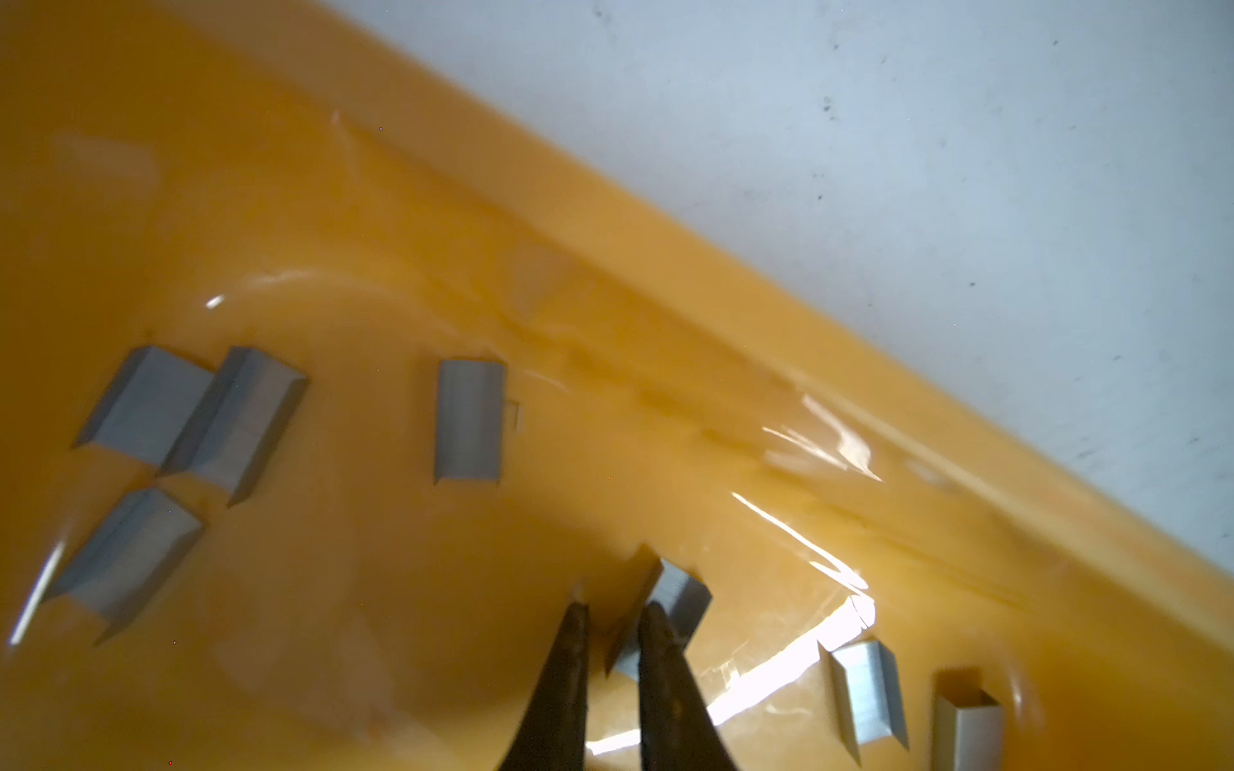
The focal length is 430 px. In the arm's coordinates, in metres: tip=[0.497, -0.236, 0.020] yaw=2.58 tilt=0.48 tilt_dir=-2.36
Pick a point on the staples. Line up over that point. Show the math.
Staples: pixel (682, 598)
Spot straight below the gripper: (609, 621)
Offset right in the picture ≈ 0.016 m
Offset up in the picture ≈ 0.004 m
Picture right, in the arm's axes = (cos(yaw), sin(yaw)) = (cos(2.58), sin(2.58)) = (-0.846, 0.533)
Picture up, in the arm's axes = (-sin(yaw), cos(yaw)) = (-0.533, -0.846)
Move = offset right * picture right + offset up * picture up = 0.016 * (-0.846, 0.533) + 0.004 * (-0.533, -0.846) = (-0.016, 0.005) m
Goal = tip + move = (0.497, -0.236) + (-0.016, 0.005) = (0.481, -0.231) m
Distance to move = sqrt((-0.016)^2 + 0.005^2) = 0.017 m
Lined up already (within 0.02 m)? 0.017 < 0.02, so yes
